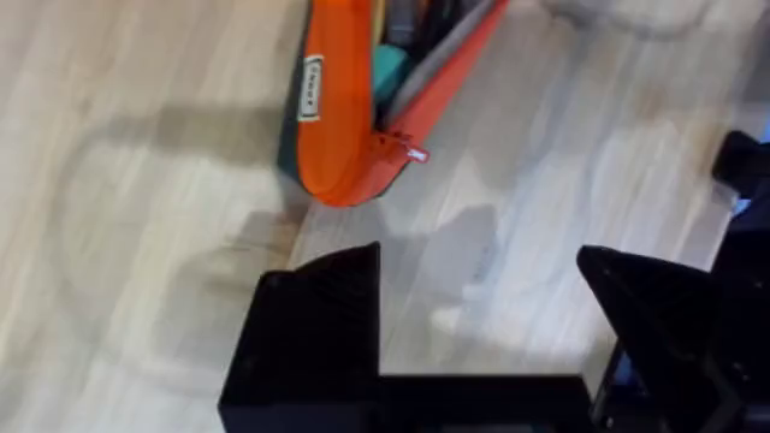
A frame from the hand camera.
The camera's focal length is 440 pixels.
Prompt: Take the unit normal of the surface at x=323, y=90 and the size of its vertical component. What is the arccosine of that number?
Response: Approximately 73°

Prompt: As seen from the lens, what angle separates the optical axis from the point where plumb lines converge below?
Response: Approximately 16°

